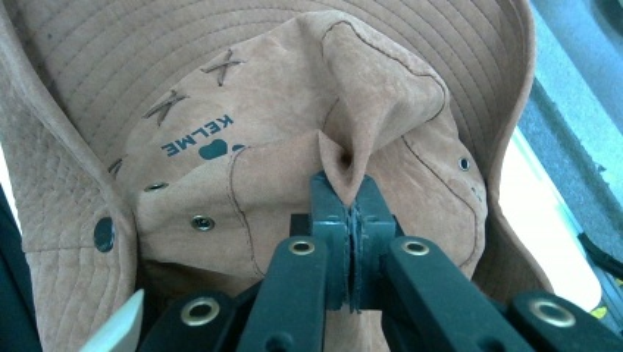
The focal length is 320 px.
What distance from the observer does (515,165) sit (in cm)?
46.8

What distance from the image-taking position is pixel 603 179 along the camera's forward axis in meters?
1.20

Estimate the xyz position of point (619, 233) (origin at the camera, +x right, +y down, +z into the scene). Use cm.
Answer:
(112.4, 21.3, 115.8)

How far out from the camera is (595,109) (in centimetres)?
127.1

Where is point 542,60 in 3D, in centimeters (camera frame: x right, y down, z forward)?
(93.9, -46.6, 128.2)

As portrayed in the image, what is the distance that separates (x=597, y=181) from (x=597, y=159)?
89 millimetres

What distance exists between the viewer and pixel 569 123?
4.055ft

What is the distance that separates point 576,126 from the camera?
123.8 centimetres

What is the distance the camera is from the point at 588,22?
4.496 ft

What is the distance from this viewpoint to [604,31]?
1.38 m

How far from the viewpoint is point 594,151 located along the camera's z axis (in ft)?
4.02

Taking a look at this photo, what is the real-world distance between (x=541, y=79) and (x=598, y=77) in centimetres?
27.8

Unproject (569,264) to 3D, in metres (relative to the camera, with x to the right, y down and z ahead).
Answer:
(0.366, 0.126, 0.448)

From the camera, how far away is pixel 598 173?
3.952 feet

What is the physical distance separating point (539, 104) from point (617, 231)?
21.10 inches

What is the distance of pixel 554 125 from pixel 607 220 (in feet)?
1.29
